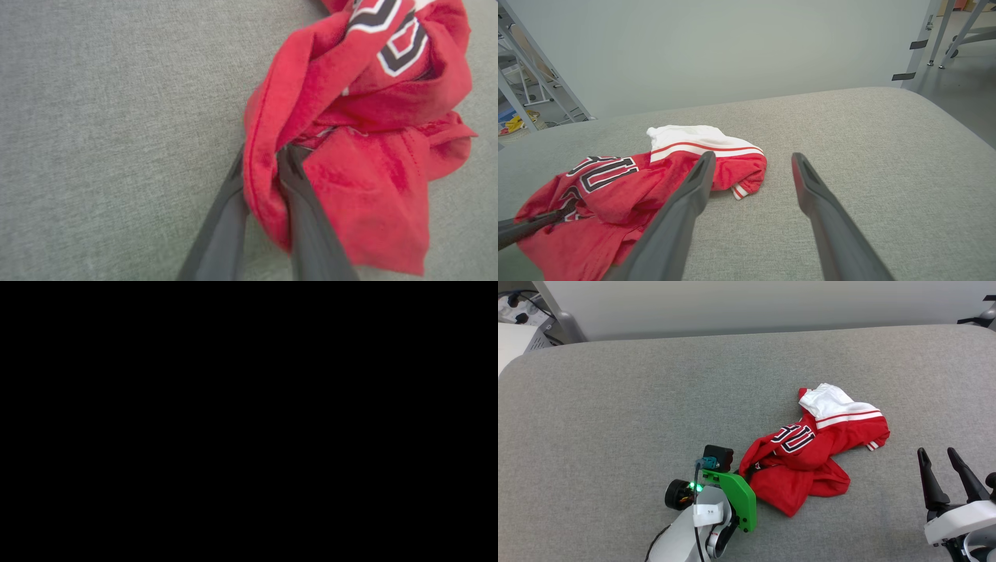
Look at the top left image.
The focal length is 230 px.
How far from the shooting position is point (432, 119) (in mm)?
113

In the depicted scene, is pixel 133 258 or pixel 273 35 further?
pixel 273 35

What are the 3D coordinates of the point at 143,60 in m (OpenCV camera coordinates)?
(-0.064, -0.050, 0.138)

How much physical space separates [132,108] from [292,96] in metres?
0.093

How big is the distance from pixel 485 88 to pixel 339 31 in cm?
24.6

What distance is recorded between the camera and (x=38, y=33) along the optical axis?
13.2cm

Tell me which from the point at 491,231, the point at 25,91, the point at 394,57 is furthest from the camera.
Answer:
the point at 491,231

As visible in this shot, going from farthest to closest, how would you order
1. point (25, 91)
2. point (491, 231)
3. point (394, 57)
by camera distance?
point (491, 231)
point (25, 91)
point (394, 57)

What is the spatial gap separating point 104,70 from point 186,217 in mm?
97

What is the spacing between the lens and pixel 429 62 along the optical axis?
4.19 inches

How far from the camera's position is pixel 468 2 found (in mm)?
296

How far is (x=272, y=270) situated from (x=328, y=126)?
81 millimetres

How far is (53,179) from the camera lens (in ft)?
0.349

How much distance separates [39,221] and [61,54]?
0.092 metres

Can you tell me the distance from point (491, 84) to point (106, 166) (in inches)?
13.80

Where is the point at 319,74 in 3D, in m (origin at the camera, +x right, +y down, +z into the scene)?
(0.026, -0.025, 0.082)

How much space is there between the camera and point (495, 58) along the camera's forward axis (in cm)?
24.2

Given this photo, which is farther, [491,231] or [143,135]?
[491,231]

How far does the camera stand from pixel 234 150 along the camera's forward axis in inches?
5.09

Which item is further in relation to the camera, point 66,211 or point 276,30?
point 276,30

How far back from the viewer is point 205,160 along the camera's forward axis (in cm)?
12.4

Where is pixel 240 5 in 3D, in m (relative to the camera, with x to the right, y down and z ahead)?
(-0.007, -0.107, 0.175)

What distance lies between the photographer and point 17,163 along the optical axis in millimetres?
106
